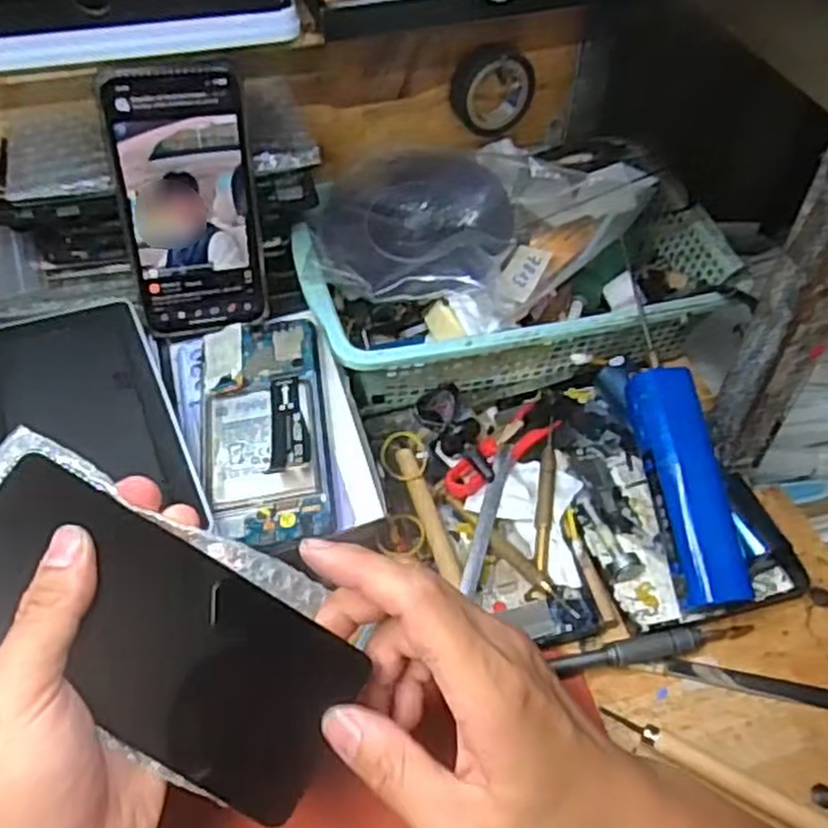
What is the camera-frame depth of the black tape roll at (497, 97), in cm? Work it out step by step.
Edge pixels: (492, 44), (492, 139)
Real size parallel to the image plane ≈ 6.5 cm
Size in the image = 139 - 44 = 95 px
Focal length ≈ 790 px
Distance from the camera = focal length * real size / size in the image = 790 * 6.5 / 95 = 54.1 cm
